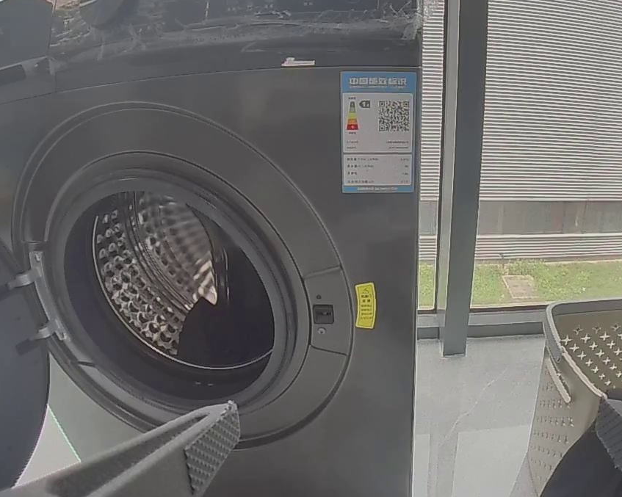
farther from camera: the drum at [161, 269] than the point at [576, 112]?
Nope
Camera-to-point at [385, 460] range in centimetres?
49.4 centimetres
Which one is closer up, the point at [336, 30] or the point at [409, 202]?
The point at [336, 30]
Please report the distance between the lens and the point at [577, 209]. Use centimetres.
93.3 centimetres
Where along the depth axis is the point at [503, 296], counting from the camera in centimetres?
107.3 centimetres
